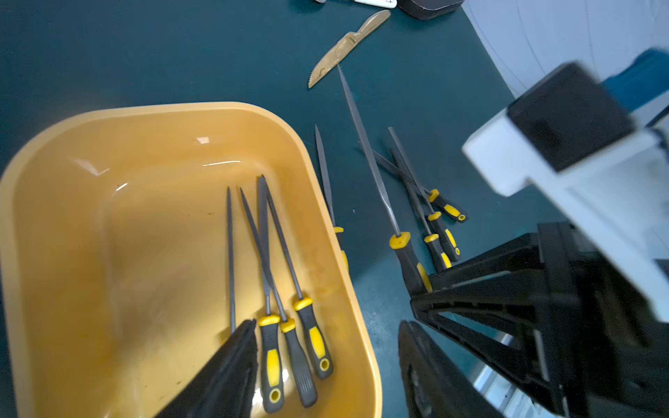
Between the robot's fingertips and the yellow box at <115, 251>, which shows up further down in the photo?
the robot's fingertips
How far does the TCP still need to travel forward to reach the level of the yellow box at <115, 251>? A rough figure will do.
3 in
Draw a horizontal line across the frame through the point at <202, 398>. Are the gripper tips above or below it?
above
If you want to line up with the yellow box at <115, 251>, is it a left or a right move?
left
